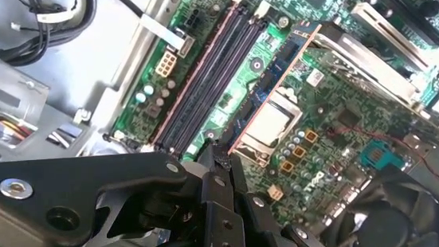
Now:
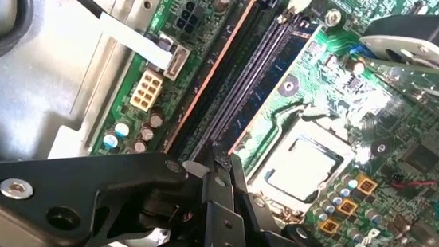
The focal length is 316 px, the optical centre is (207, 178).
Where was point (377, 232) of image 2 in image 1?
[322, 174]
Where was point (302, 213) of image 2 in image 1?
[268, 155]
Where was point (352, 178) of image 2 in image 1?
[301, 130]
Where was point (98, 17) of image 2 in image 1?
[139, 16]
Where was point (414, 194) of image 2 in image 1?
[346, 145]
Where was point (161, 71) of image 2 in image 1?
[176, 51]
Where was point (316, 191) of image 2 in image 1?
[277, 139]
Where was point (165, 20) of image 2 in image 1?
[179, 20]
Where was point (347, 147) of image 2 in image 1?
[297, 108]
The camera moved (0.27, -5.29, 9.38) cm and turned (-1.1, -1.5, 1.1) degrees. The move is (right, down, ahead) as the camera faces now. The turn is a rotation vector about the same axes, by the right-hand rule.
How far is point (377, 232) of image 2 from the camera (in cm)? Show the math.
In image 1: (322, 174)
Lens distortion: small
Without the rotation = (322, 174) rotated by (1.1, 1.5, -1.1) degrees = (331, 166)
Shift in y = 166 - 232 = -66 px
Pixels from centre = 166 - 178 = -12 px
Depth = (focal length * move down - pixels from centre * move ahead) / shift = (316 * (-5.29) - (-12) * 9.38) / (-66) = (-1671.64 - (-112.56)) / (-66) = -1559.08 / (-66) = 23.6 cm
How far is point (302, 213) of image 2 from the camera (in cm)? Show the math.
In image 1: (268, 155)
Lens distortion: small
Without the rotation = (268, 155) rotated by (1.1, 1.5, -1.1) degrees = (276, 147)
Shift in y = 147 - 213 = -66 px
Pixels from centre = 147 - 178 = -31 px
Depth = (focal length * move down - pixels from centre * move ahead) / shift = (316 * (-5.29) - (-31) * 9.38) / (-66) = (-1671.64 - (-290.78)) / (-66) = -1380.86 / (-66) = 20.9 cm
